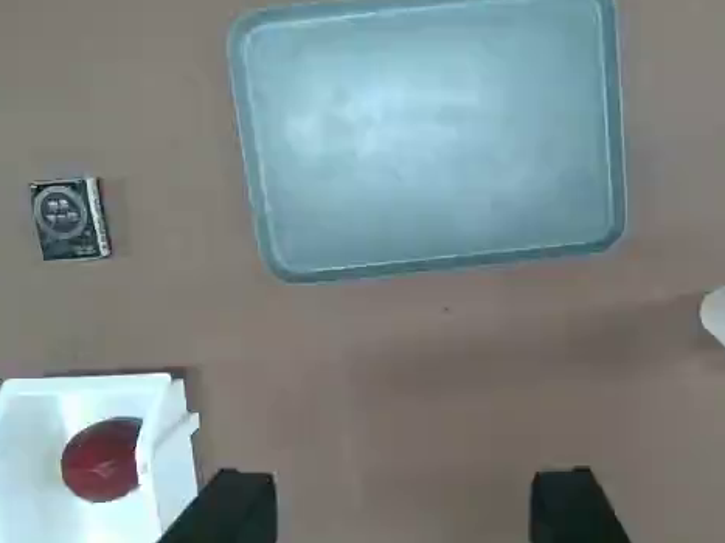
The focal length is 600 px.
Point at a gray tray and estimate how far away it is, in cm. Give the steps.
Pixel: (429, 129)
Edges: (242, 150), (620, 108)
Size in the image = √((620 − 242)² + (150 − 108)²) = 380 px
Physical size ≈ 35.5 cm
Depth = focal length × physical size / size in the image = 600 × 35.5 / 380 = 56.1 cm
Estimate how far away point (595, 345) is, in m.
0.602
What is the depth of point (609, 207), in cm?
57.4
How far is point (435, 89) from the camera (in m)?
0.551
